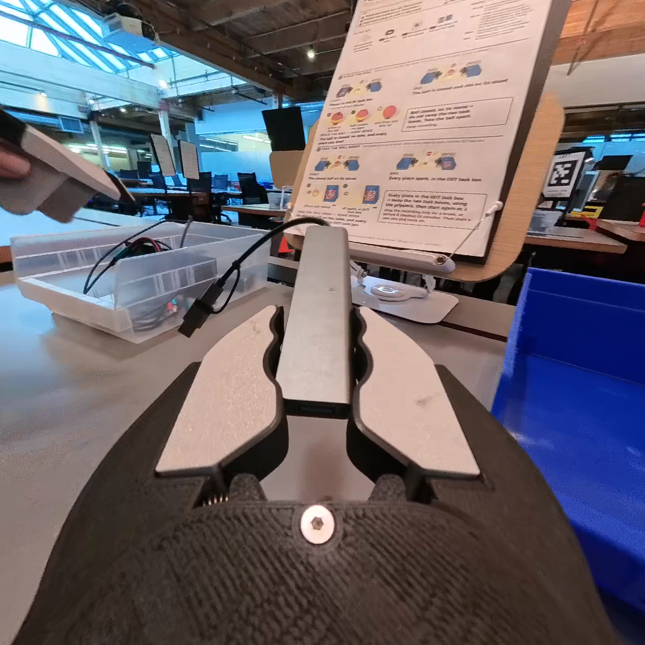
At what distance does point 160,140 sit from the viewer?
2.465m

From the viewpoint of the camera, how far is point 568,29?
436.2 cm

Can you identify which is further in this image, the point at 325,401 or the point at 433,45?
the point at 433,45

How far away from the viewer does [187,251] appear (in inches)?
13.68

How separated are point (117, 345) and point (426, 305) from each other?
45.3 cm

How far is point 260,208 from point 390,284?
6.229ft

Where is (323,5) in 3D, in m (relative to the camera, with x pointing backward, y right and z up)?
(-4.398, 0.008, 4.837)

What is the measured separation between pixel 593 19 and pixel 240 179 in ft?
18.247

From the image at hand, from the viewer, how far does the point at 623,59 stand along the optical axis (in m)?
4.910

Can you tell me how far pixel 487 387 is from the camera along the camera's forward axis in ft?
0.951

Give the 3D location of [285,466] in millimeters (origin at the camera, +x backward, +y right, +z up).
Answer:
(-195, -26, -101)

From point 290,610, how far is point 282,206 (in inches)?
90.10

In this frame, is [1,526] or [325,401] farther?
[1,526]

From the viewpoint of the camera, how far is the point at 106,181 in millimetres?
212

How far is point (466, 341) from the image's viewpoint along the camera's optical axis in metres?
0.382

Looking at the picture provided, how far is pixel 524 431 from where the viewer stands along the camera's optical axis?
0.236 meters

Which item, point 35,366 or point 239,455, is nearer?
point 239,455
